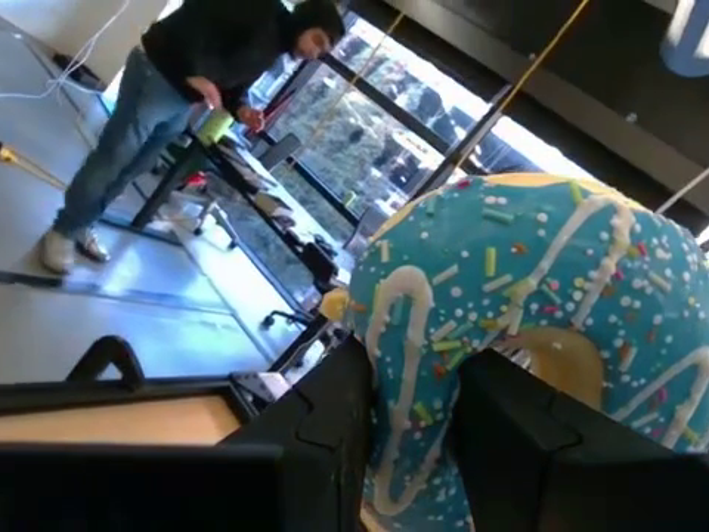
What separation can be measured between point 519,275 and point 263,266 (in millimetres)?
4154

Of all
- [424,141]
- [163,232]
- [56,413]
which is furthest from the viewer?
[424,141]

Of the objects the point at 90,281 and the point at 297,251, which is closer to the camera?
the point at 297,251

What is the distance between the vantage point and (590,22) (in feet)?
10.940

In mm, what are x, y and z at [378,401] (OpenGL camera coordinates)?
(5, -26, -92)

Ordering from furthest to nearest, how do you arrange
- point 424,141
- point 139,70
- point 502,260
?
point 424,141
point 139,70
point 502,260

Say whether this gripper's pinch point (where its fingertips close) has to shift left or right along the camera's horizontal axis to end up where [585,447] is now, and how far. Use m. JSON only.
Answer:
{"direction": "right", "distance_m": 0.019}

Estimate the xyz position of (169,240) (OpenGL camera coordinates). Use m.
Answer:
(-1.329, 0.185, -3.407)

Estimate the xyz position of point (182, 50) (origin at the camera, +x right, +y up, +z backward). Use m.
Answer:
(-0.687, 0.857, -1.897)

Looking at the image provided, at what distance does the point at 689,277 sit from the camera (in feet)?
0.291

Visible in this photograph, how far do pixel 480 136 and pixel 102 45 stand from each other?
358.5 cm

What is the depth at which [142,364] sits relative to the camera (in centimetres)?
211.5

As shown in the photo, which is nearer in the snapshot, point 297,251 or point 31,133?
point 297,251

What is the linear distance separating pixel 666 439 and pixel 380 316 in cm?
6.0

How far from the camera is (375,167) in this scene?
4.044 meters

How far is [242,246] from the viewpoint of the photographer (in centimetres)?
425.2

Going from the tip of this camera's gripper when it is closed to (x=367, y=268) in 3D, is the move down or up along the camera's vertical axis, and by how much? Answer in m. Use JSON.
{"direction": "up", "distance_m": 0.020}

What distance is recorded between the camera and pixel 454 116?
3.849 meters

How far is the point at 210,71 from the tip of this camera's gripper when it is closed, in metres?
2.096

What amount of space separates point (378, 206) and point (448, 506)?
3.640 metres

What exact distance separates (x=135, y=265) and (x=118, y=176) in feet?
2.824

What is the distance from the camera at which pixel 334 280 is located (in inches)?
79.28

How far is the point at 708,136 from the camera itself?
2.987 meters

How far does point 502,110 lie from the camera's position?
11.777ft

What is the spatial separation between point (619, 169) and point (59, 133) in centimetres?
396.7

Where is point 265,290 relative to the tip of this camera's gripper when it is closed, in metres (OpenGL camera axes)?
(-0.747, -0.181, -3.829)

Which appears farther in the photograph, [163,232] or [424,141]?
[424,141]
